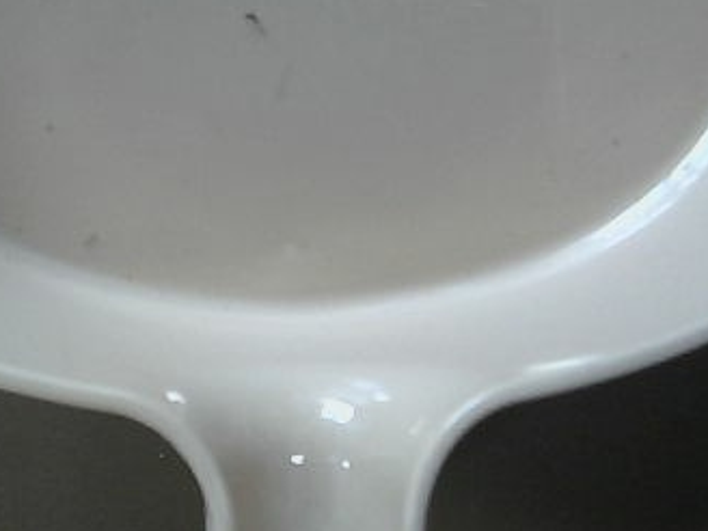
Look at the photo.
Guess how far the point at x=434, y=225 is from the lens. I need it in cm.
19.5 centimeters or so.
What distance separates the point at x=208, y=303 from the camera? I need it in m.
Approximately 0.187 meters.
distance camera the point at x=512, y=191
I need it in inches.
Depth: 7.7 inches.
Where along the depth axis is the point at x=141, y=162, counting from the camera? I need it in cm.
19.0 centimeters, roughly.
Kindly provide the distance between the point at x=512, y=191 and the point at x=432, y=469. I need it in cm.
About 7.0 centimeters, straight-line.
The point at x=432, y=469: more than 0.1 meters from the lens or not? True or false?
true
